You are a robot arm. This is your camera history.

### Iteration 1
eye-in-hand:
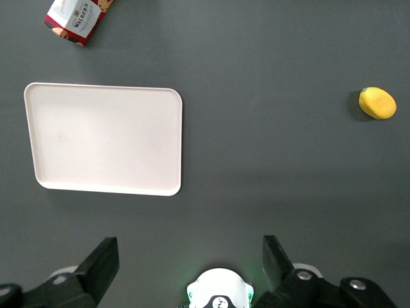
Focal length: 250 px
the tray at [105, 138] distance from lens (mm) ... 591
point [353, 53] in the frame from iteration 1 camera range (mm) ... 525

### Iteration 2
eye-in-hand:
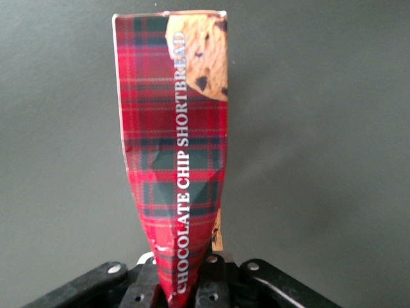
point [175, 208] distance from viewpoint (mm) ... 82

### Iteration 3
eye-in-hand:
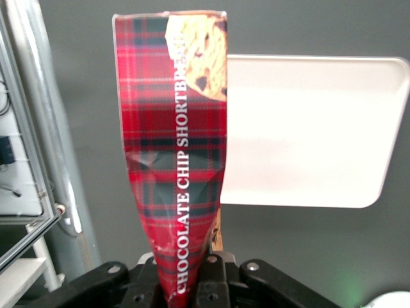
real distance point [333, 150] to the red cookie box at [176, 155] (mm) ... 438
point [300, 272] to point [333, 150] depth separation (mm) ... 105
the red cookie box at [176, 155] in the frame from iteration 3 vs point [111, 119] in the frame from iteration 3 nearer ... red cookie box at [176, 155] in the frame from iteration 3
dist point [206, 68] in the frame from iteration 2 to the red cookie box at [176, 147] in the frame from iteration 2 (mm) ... 27
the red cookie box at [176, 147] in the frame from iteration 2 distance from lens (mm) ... 80
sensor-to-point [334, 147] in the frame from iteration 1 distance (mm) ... 576
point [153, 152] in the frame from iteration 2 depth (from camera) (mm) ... 80
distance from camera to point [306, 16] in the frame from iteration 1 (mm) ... 512
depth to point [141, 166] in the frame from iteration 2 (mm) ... 80
